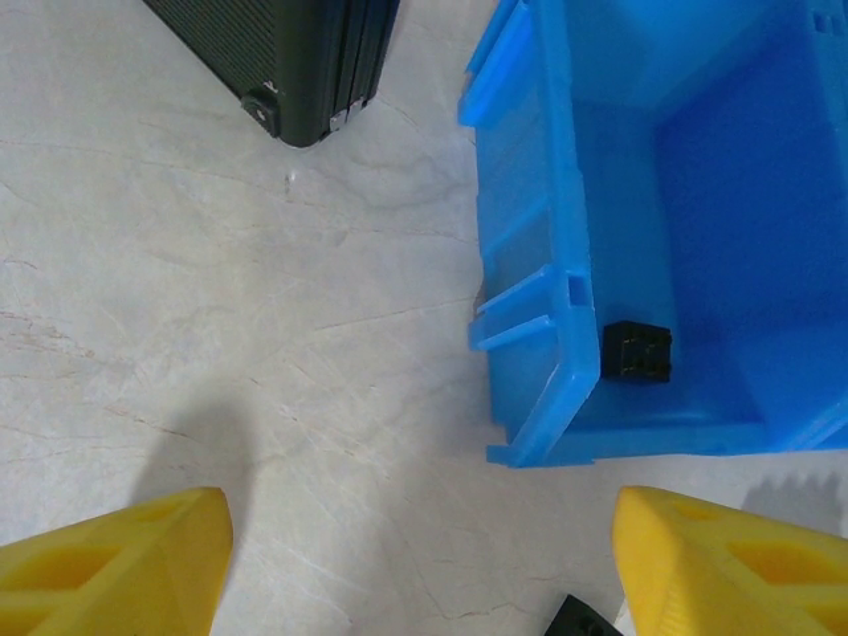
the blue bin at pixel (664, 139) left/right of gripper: Right.
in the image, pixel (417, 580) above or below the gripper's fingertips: Below.
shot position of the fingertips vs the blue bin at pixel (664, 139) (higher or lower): Lower.
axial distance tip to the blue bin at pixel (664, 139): 12 in.
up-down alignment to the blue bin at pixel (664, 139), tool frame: 1 in up.
